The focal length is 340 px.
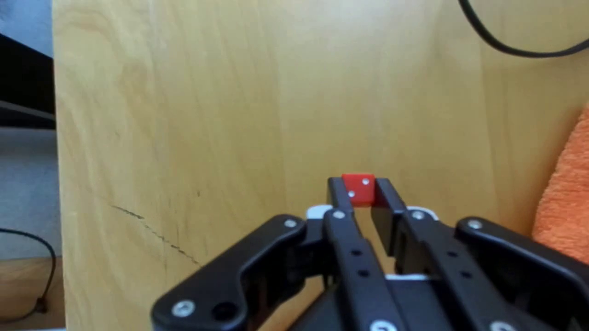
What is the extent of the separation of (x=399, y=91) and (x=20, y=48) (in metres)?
0.610

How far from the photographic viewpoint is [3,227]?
102.4 centimetres

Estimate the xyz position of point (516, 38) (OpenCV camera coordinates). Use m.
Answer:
(0.130, -0.076, 0.201)

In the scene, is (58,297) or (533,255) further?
(58,297)

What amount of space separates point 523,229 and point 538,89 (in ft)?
0.272

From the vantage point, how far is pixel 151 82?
8.38 inches

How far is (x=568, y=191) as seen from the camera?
0.181m

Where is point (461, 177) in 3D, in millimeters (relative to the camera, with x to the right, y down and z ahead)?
(97, 6, 199)

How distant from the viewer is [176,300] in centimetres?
8.4

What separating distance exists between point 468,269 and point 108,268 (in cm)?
20.5

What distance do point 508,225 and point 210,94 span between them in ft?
0.636

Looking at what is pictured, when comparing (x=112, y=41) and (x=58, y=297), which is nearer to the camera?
(x=112, y=41)

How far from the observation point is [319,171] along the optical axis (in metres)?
0.204

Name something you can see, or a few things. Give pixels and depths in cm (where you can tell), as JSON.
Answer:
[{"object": "dark scratch", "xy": [161, 237], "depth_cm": 20.8}, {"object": "thin black cord", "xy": [528, 53]}]

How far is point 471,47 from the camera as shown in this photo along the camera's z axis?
0.203 metres

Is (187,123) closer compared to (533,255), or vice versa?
(533,255)

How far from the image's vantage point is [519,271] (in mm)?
103

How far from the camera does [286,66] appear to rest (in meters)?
0.209
